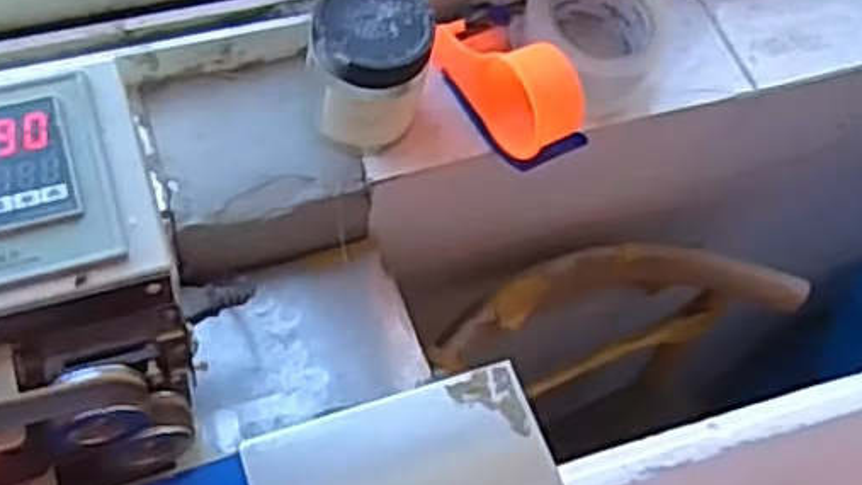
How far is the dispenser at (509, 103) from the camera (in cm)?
74.3
